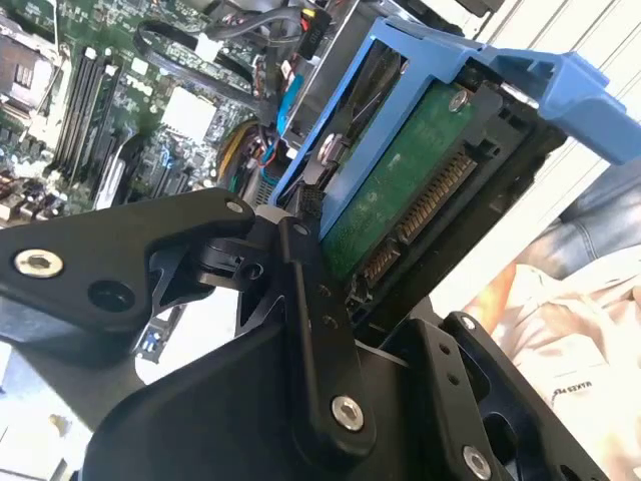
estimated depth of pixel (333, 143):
16.2 centimeters
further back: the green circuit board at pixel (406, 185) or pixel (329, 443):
The green circuit board at pixel (406, 185)
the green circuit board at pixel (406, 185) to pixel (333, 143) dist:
6.9 centimeters
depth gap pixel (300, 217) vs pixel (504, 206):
4.3 centimeters
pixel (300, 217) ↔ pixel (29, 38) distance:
39.9 centimeters
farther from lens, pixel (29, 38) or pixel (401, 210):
Pixel (29, 38)
